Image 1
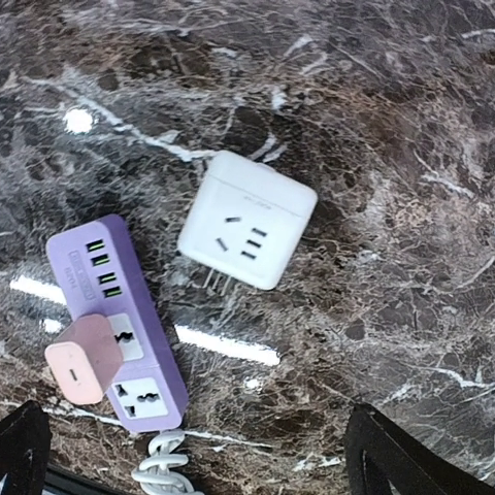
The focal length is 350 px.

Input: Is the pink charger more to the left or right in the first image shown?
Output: left
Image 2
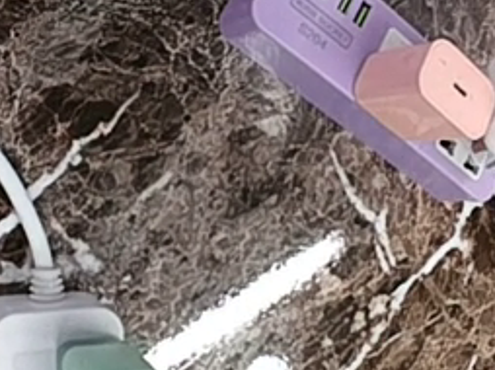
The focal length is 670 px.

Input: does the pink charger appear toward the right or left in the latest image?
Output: right
